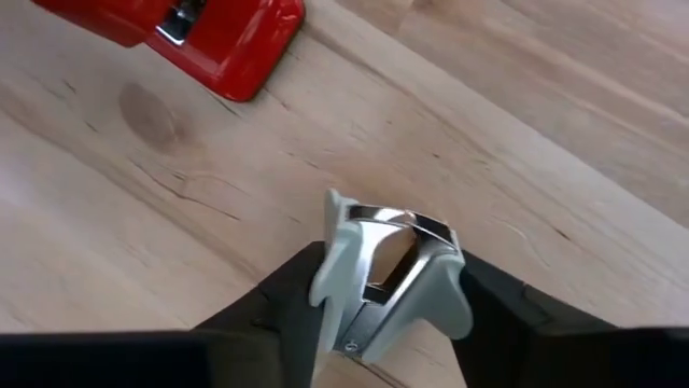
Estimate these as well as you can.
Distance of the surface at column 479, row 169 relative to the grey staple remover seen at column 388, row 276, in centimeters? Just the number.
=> 4.2
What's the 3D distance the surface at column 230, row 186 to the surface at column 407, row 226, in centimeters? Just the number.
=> 6.7
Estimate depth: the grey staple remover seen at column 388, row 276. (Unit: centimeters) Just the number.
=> 9.2
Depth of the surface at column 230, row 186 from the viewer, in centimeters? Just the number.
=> 12.2
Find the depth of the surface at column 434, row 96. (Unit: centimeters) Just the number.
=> 10.2
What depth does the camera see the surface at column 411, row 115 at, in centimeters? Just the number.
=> 10.5
